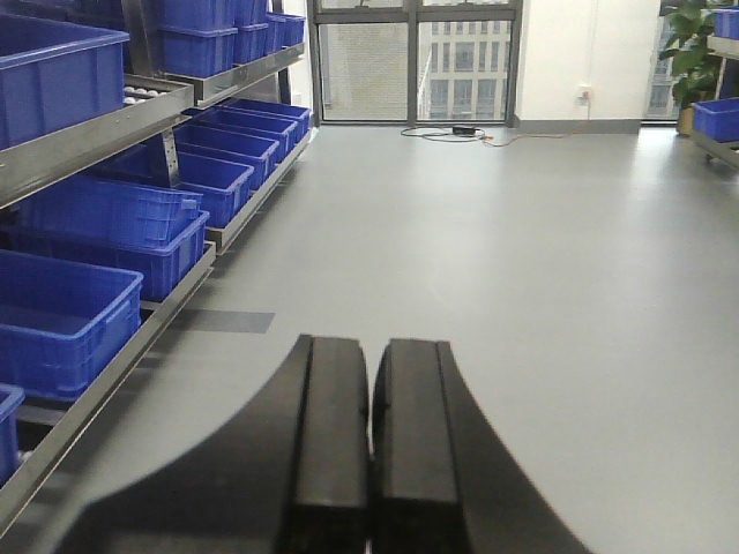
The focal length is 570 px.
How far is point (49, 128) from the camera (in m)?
1.167
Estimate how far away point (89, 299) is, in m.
1.548
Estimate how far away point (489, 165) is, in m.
3.582
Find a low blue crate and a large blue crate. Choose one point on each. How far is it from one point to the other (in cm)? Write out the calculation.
Low blue crate: pixel (193, 52), depth: about 195.1 cm
Large blue crate: pixel (60, 68), depth: about 117.9 cm
Offset across the image: about 30.5 cm
Depth offset = 195.1 - 117.9 = 77.2 cm
Total distance = sqrt(offset across the image^2 + depth offset^2) = sqrt(30.5^2 + 77.2^2) = 83.0 cm
